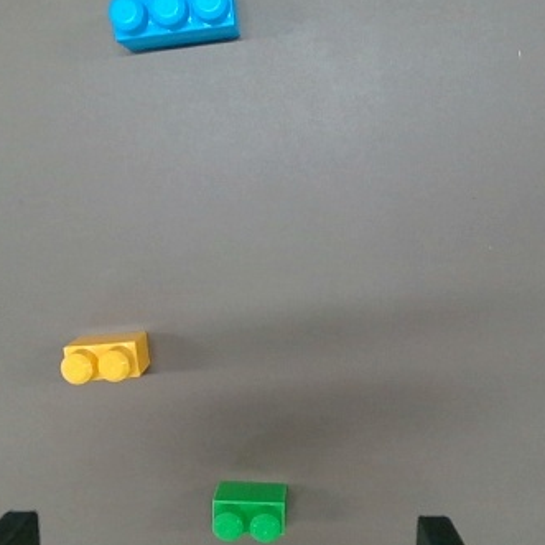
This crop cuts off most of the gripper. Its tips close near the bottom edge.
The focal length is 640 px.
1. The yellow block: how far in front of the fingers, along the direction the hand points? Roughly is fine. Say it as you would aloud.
three hundred fifty-six millimetres
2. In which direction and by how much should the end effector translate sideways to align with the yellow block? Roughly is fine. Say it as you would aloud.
left: one hundred thirty-one millimetres
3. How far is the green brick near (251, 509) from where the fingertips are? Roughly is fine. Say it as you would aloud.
four hundred three millimetres
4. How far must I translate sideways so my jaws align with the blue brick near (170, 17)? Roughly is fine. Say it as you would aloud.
left: sixty-six millimetres
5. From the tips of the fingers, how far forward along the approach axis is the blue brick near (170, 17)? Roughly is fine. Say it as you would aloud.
three hundred thirty-five millimetres
